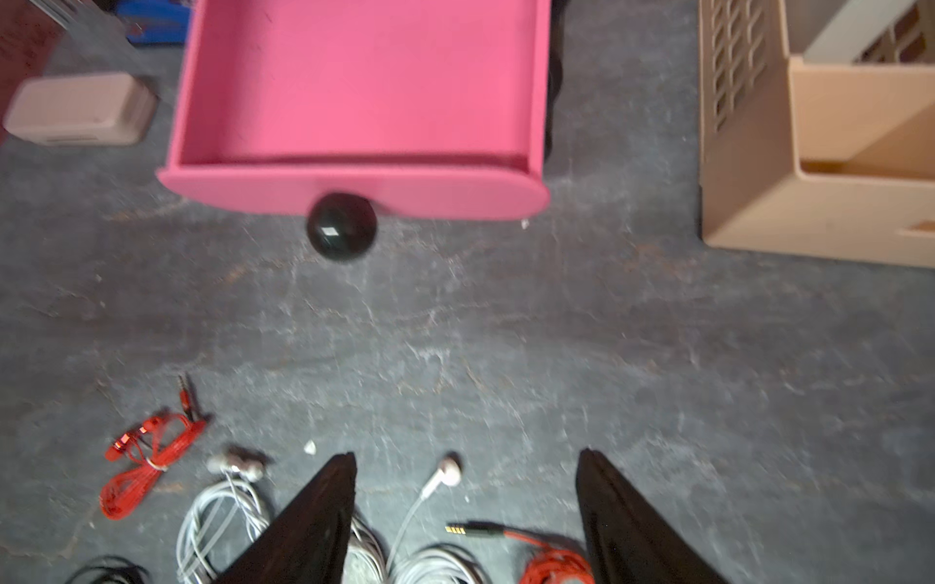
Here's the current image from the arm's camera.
Suppose both were swapped for identical balls at the same spots. Which ball would appear tinier, the black knob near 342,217 or the white earbud near 446,475?

the white earbud

If a torch held at the camera lights two identical objects, which ends up lit more strongly, the black knob or the white earbud near 446,475?

the black knob

